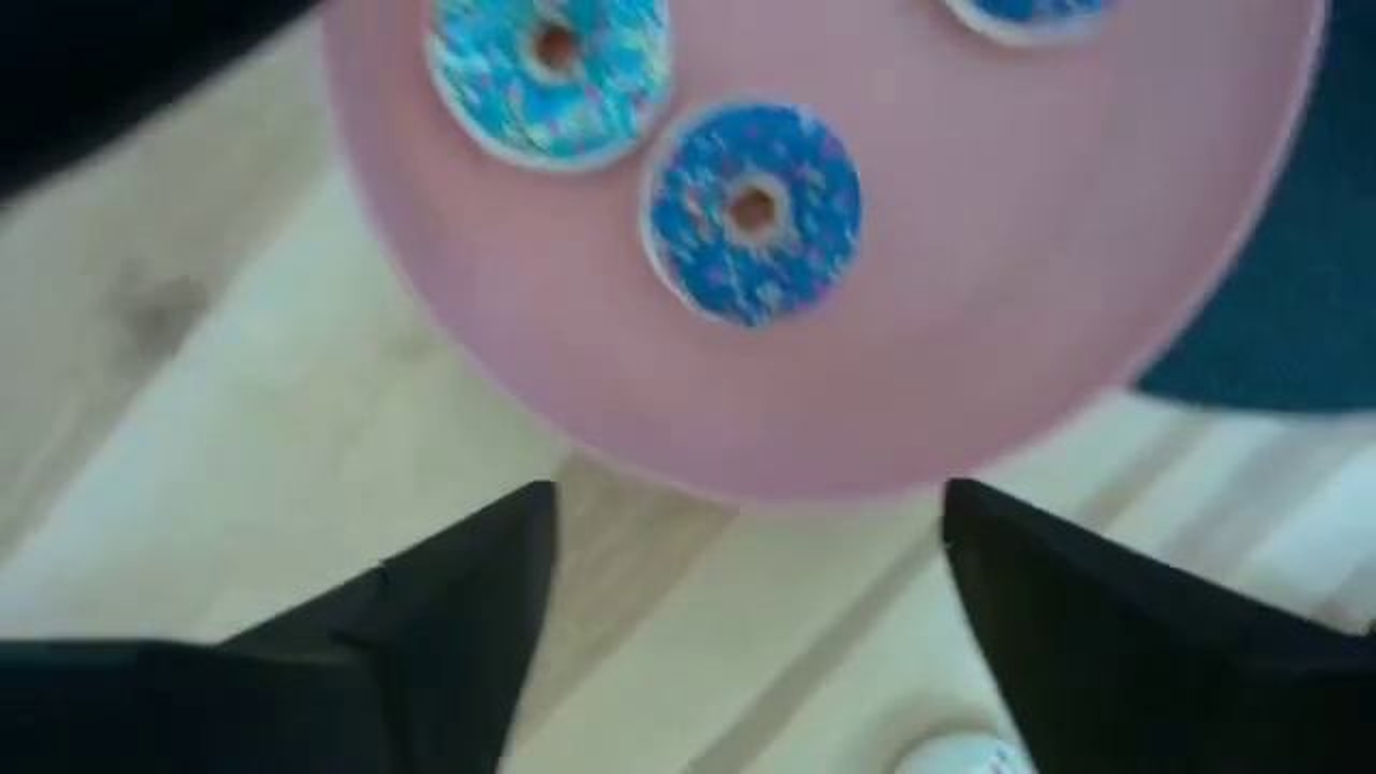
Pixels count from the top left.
Before I do anything, I need to know how wide the small blue sprinkled donut at (753, 216) is. [inches] 1.9 inches.
For this image, determine the depth of the small blue sprinkled donut at (753, 216). [inches] 5.9 inches.
